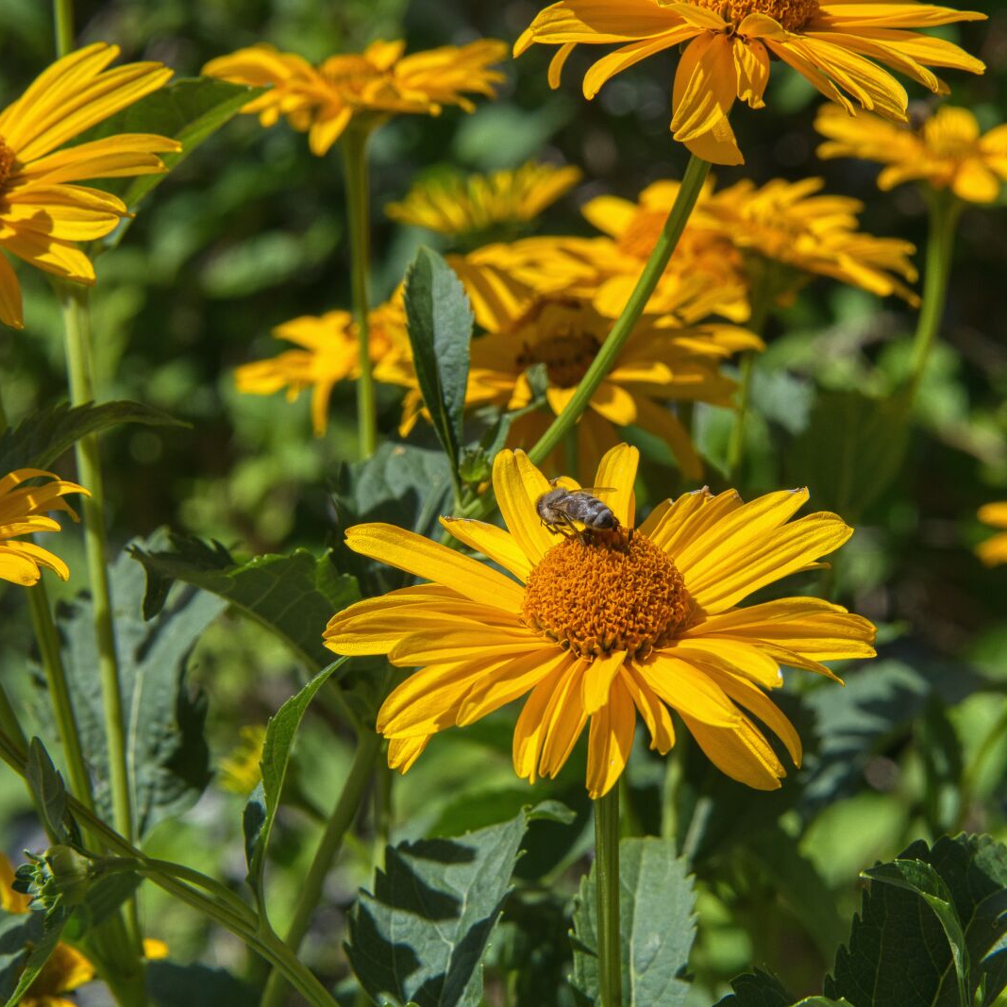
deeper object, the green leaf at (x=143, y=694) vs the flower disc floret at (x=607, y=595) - The green leaf.
